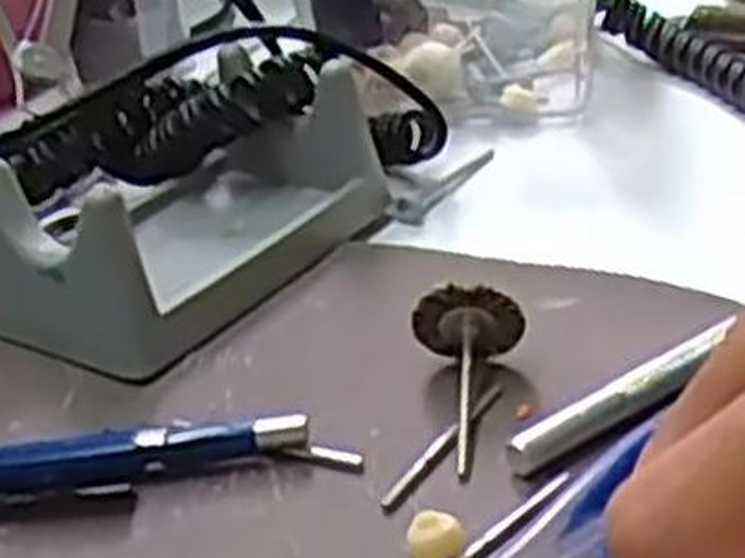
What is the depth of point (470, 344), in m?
0.272
